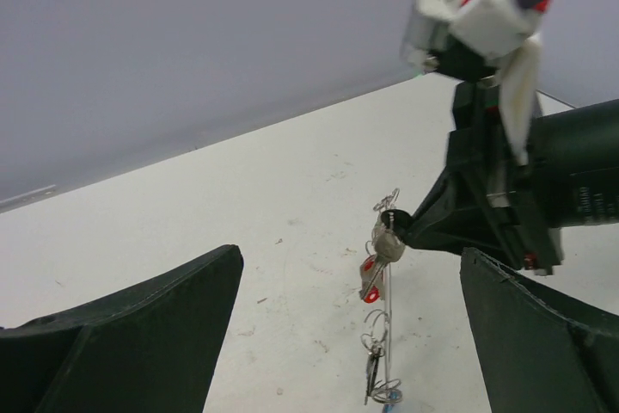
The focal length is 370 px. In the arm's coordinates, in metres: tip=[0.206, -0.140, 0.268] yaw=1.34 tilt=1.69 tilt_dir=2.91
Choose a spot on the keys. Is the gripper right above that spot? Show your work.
Keys: at (385, 248)
Spot straight below the gripper: below the image
Gap right in the image ≈ 0.021 m
Gap up in the image ≈ 0.073 m
Image right, in the arm's axes = (cos(yaw), sin(yaw)) = (cos(1.34), sin(1.34)) = (0.229, 0.973)
Image up, in the arm's axes = (-sin(yaw), cos(yaw)) = (-0.973, 0.229)
Move = gap right * image right + gap up * image up = 0.021 * (0.229, 0.973) + 0.073 * (-0.973, 0.229) = (-0.066, 0.037) m
Goal = tip + move = (0.206, -0.140) + (-0.066, 0.037) = (0.140, -0.103) m
Distance to move = sqrt((-0.066)^2 + 0.037^2) = 0.076 m
Lined up (within 0.02 m)? 0.076 >= 0.02, so no
